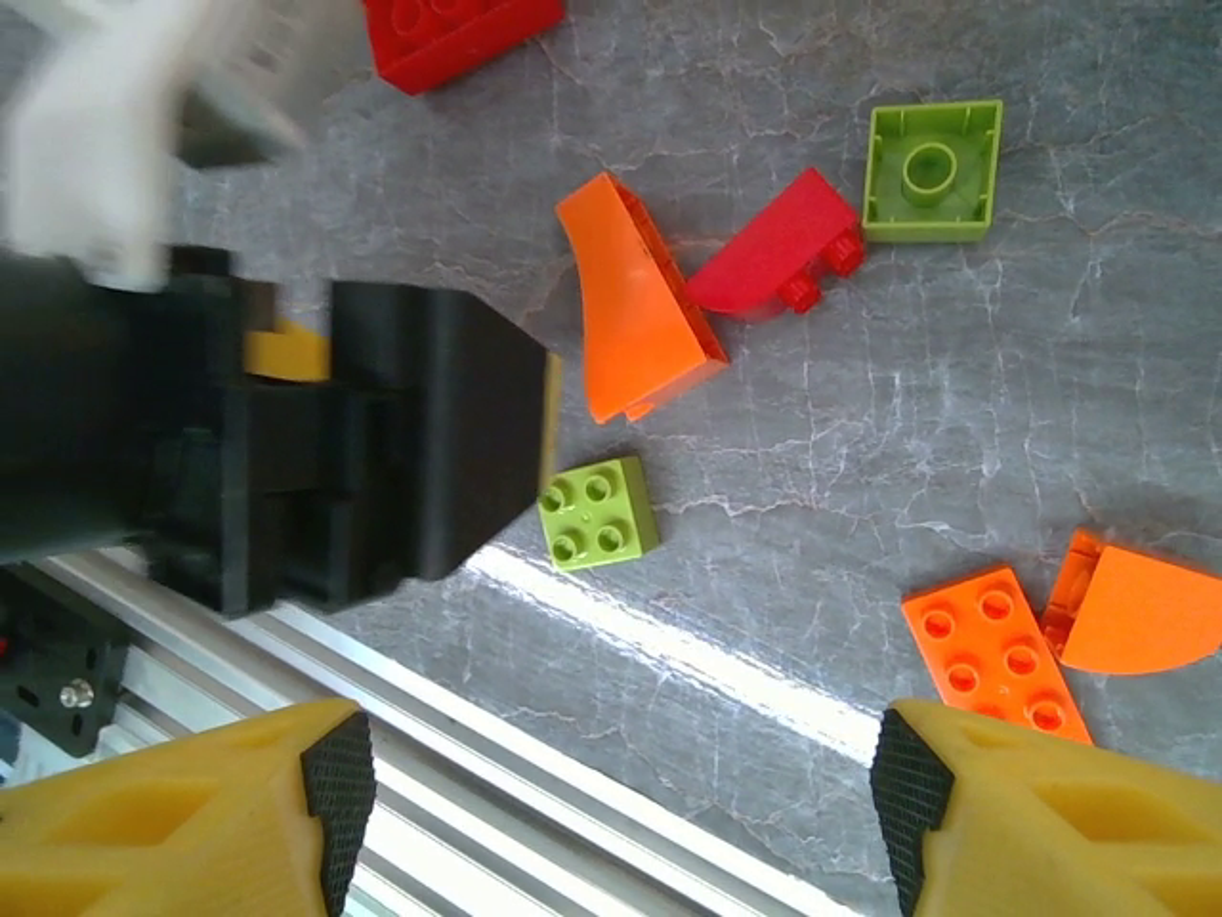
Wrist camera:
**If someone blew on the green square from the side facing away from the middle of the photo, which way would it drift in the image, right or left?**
left

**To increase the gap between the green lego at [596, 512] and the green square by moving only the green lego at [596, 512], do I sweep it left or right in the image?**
left

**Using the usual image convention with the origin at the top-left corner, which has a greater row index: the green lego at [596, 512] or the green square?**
the green lego

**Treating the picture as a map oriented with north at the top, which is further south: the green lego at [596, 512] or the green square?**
the green lego

